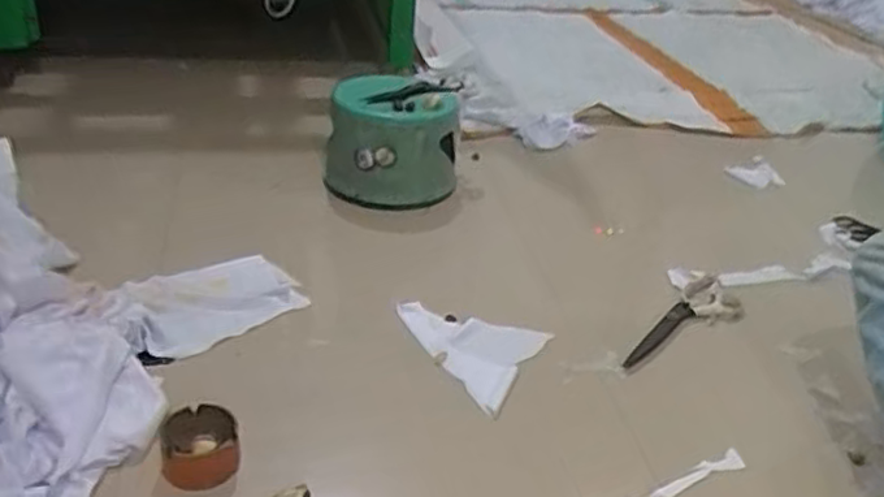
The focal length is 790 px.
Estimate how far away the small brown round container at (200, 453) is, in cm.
86.4
